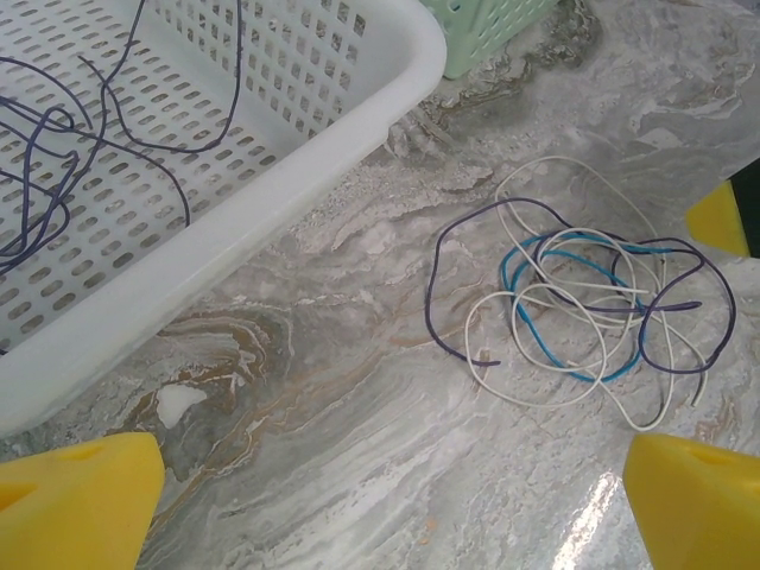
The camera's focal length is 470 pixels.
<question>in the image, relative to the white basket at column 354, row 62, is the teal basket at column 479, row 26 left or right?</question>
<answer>Right</answer>
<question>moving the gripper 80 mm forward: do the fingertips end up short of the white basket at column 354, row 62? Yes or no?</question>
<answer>Yes</answer>
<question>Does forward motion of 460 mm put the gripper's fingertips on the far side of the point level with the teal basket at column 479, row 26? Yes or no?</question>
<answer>Yes</answer>
